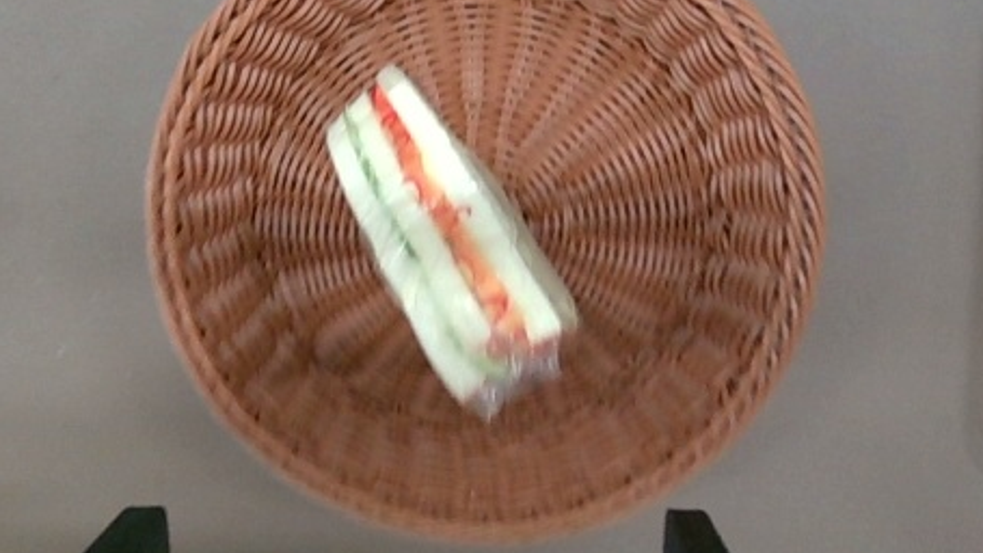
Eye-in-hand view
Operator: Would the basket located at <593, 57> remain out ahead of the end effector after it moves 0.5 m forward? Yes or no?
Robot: No
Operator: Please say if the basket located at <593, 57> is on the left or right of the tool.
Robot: Should be right.
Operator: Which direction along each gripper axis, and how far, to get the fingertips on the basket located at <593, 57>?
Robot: Move 0.063 m right, 0.104 m up and 0.239 m forward.
